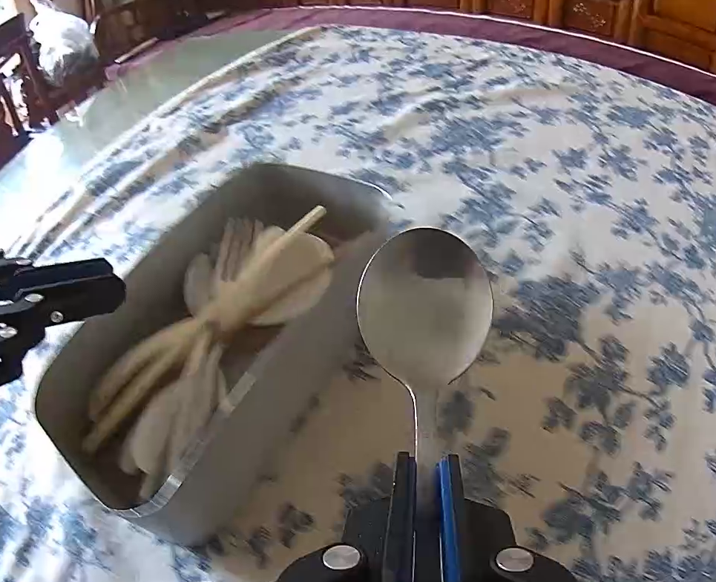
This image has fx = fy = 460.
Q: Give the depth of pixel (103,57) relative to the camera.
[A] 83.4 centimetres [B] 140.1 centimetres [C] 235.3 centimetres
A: [B]
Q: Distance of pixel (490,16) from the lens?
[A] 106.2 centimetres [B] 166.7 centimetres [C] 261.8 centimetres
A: [A]
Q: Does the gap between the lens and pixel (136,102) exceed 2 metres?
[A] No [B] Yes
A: [A]
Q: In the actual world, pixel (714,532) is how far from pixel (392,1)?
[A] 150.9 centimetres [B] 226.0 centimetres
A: [A]
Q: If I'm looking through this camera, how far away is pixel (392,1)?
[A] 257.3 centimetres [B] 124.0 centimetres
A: [B]
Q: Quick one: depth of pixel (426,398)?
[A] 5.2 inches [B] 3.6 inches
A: [A]
